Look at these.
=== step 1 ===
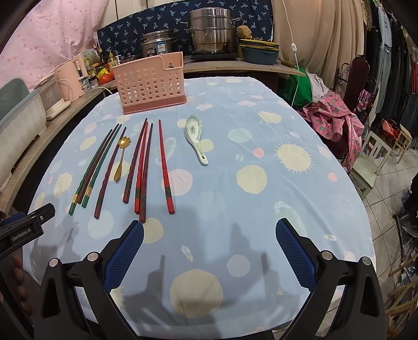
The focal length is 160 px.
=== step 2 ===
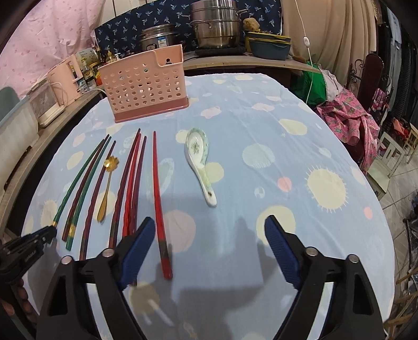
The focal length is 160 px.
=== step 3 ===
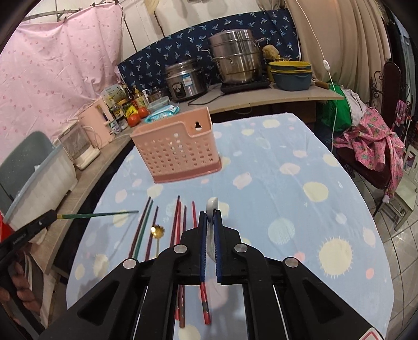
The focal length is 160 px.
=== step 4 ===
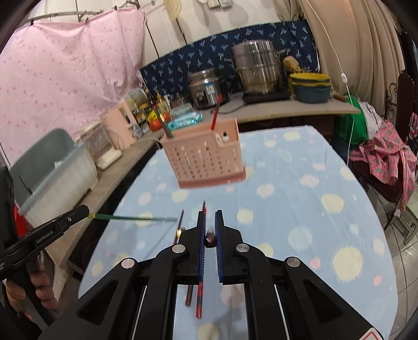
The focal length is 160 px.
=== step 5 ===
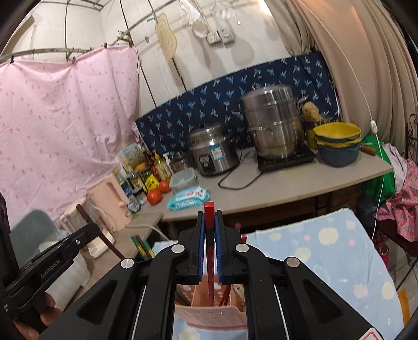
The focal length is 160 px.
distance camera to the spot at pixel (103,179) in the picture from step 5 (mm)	614
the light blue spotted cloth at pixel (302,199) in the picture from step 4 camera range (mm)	301
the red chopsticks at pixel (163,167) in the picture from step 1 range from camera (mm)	249
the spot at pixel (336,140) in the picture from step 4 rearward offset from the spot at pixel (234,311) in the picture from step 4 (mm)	599
